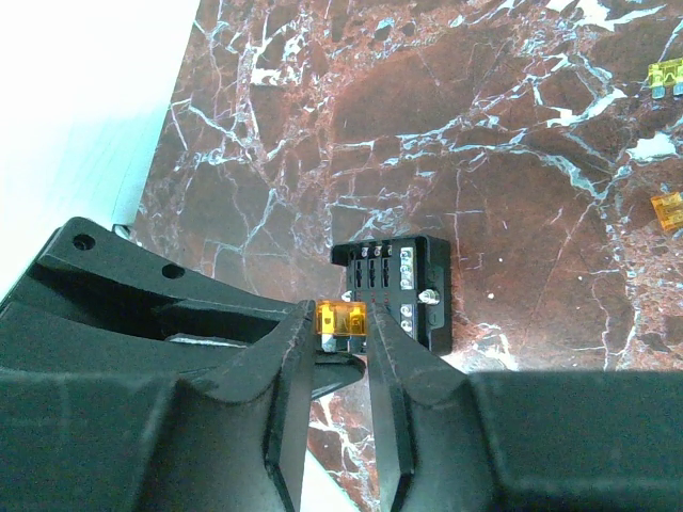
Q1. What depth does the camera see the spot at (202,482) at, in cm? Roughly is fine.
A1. I'd estimate 4 cm.

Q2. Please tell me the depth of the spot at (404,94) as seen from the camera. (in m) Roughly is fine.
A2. Roughly 0.34 m from the viewpoint.

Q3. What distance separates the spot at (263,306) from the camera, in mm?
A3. 159 mm.

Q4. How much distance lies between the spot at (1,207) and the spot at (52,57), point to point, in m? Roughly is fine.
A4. approx 0.22 m

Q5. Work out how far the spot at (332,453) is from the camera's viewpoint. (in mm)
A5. 355 mm from the camera.

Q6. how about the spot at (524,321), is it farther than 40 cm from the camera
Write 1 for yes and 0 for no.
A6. 0

